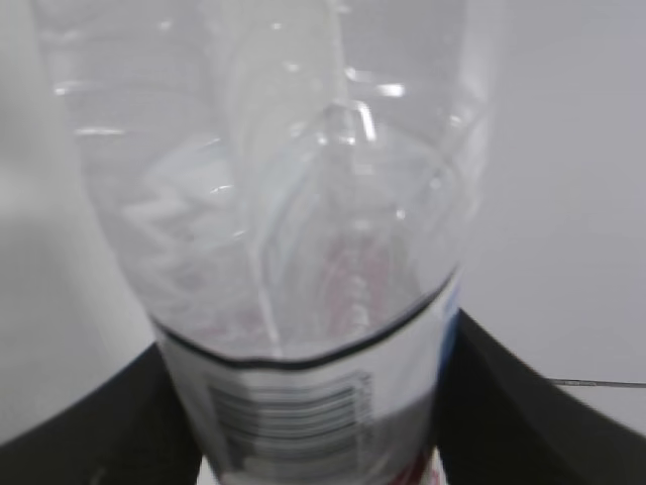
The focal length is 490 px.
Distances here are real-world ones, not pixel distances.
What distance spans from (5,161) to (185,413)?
0.540 ft

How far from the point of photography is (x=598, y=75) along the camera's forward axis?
0.24 metres

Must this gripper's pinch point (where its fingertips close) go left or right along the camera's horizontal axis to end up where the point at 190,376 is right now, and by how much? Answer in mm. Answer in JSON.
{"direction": "left", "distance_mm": 23}

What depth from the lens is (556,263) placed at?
0.26 metres

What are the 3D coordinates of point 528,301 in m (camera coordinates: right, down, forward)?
(0.107, 0.040, 0.264)

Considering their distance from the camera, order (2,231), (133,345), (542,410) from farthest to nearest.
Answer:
(133,345)
(2,231)
(542,410)

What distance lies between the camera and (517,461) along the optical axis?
6.6 centimetres

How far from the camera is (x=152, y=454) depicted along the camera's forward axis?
0.245ft

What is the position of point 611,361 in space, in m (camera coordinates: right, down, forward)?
(0.154, 0.073, 0.269)

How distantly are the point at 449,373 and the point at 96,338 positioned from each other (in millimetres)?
217

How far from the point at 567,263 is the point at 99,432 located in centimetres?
24.8

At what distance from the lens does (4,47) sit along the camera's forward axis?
0.665 ft

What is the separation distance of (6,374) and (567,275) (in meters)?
0.26

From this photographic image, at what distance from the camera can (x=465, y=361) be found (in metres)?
0.09

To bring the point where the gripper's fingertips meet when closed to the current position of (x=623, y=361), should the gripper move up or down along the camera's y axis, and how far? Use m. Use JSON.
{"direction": "down", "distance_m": 0.048}

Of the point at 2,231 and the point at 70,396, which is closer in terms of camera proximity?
the point at 2,231

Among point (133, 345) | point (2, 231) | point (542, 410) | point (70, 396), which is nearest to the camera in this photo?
point (542, 410)

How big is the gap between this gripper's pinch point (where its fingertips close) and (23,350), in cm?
15.3

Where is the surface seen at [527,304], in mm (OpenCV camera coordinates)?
(107, 42, 264)

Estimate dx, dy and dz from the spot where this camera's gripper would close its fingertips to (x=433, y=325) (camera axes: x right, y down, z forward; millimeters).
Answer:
(24, -4, -17)

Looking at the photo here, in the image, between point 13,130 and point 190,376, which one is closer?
point 190,376

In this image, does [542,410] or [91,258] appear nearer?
[542,410]

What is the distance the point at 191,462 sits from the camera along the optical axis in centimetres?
9.4

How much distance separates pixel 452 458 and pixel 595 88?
21.2 centimetres

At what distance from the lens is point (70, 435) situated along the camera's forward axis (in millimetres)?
68

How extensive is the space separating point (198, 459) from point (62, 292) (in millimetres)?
168

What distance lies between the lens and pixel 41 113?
22.1 centimetres
